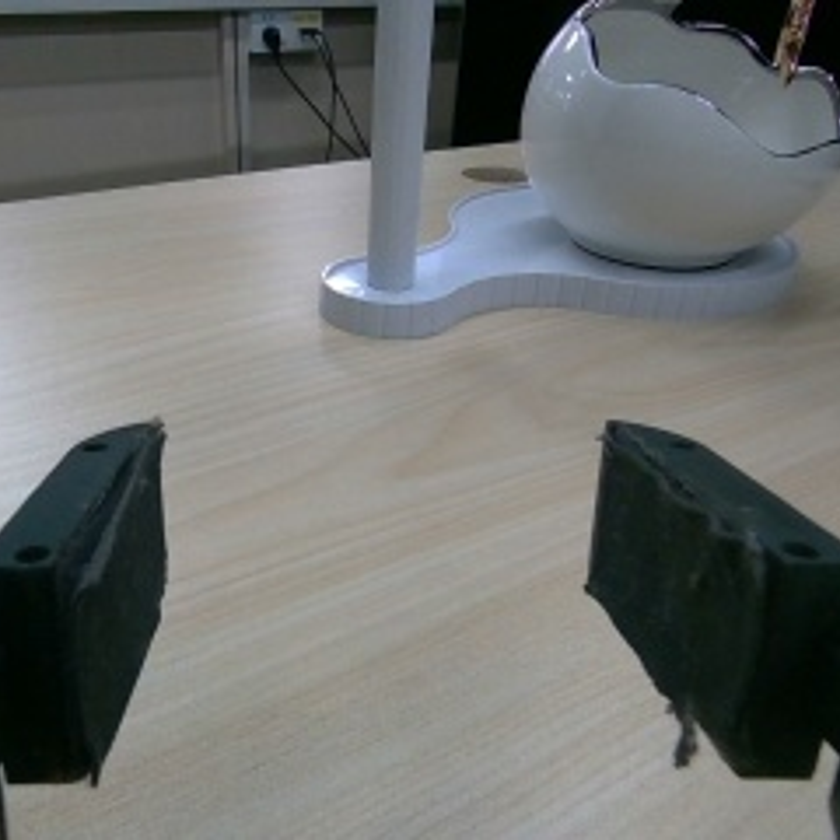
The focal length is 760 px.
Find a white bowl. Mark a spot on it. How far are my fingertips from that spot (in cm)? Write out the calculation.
Where the fingertips would meet: at (386, 470), depth ~ 11.4 cm
White bowl: at (684, 152), depth ~ 28.5 cm
Forward = object depth - fingertip depth = 28.5 - 11.4 = 17.1 cm
Right of the fingertips ~ 12.7 cm
Down from the fingertips ~ -10.9 cm
Straight-line distance = sqrt(forward**2 + right**2 + down**2) = sqrt(17.1**2 + 12.7**2 + (-10.9)**2) = 23.9 cm
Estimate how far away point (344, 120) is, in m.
1.647
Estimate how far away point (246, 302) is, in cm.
33.0
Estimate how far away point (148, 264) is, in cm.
36.7
